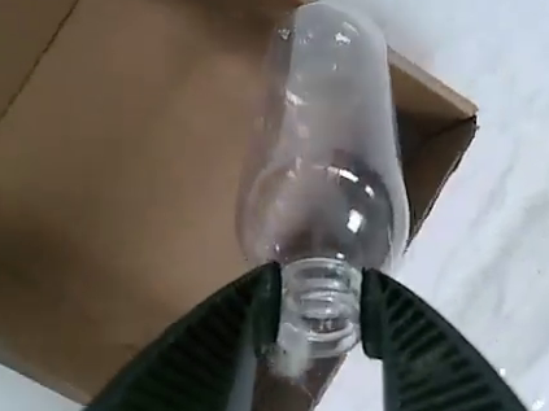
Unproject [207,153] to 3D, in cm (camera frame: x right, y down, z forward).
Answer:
(-2.8, -2.2, 25.4)

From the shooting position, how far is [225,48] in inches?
9.69

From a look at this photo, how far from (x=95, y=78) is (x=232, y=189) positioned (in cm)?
7.2

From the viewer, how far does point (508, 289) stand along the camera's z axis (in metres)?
0.251

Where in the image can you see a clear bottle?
[327,141]

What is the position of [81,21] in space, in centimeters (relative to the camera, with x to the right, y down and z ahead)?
(-7.8, -7.5, 25.2)

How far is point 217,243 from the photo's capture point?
260 millimetres

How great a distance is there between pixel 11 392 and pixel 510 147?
0.814 ft

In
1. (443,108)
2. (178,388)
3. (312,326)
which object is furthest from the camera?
(443,108)

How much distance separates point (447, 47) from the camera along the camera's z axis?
0.240m

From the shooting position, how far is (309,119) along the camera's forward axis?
158 millimetres

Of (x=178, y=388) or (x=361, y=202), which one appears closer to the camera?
(x=178, y=388)

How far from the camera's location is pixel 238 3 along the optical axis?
0.232m

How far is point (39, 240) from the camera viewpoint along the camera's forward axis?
26.7 centimetres

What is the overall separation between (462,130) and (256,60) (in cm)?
9.0

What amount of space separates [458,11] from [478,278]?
0.377ft

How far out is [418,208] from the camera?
21.9 cm

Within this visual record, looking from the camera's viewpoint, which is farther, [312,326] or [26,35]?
[26,35]
